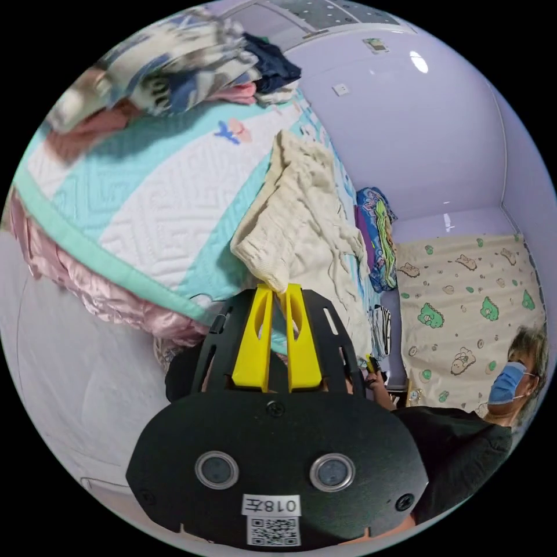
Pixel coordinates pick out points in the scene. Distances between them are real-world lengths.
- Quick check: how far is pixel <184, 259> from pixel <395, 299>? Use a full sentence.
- The distance from pixel <184, 259> to pixel <395, 299> is 172.6 centimeters.
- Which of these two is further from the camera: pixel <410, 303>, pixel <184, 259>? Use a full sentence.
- Given pixel <410, 303> and pixel <184, 259>, the farther one from the lens is pixel <410, 303>.
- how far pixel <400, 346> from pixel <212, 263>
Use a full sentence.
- A string stretched from pixel <400, 346> to pixel <212, 263> would measure 159.2 centimeters.
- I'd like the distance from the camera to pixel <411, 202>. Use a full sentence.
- From the viewpoint of this photo, pixel <411, 202> is 137.8 centimeters away.
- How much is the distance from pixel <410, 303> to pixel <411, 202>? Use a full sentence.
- The distance separating pixel <410, 303> and pixel <411, 202> is roughly 119.4 centimeters.
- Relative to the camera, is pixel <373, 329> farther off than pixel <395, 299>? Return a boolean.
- false
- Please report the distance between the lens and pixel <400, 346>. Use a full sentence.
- Pixel <400, 346> sits 112.4 centimeters from the camera.
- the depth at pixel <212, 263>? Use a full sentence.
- From where the picture was taken, pixel <212, 263> is about 14.9 centimeters away.
